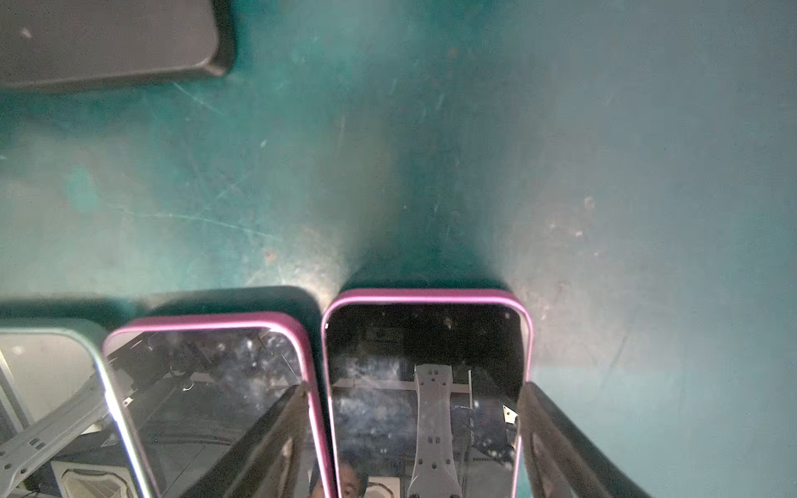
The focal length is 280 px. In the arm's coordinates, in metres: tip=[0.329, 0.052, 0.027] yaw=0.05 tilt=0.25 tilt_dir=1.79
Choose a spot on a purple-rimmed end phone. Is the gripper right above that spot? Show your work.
Purple-rimmed end phone: pixel (426, 345)
Going straight down, the gripper lands at: (411, 383)
Offset right in the image ≈ 0.006 m
Offset up in the image ≈ 0.015 m
Image right, in the arm's axes = (cos(yaw), sin(yaw)) = (cos(0.05), sin(0.05)) = (0.999, 0.050)
Image up, in the arm's axes = (-sin(yaw), cos(yaw)) = (-0.050, 0.999)
Move = offset right × image right + offset up × image up = 0.006 × (0.999, 0.050) + 0.015 × (-0.050, 0.999) = (0.005, 0.015) m
Target = tip + move = (0.329, 0.052) + (0.005, 0.015) = (0.334, 0.067) m
Distance to move = √(0.005² + 0.015²) = 0.016 m
Lined up (within 0.02 m)? 0.016 < 0.02, so yes
